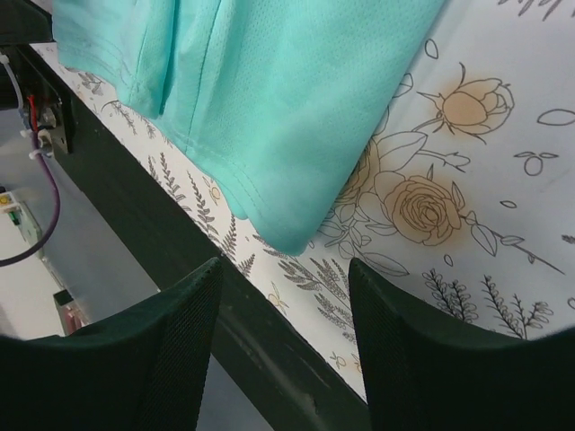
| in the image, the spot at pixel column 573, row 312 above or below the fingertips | below |
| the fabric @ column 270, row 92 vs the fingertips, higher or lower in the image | higher |
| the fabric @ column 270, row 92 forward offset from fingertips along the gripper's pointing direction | 52 millimetres |
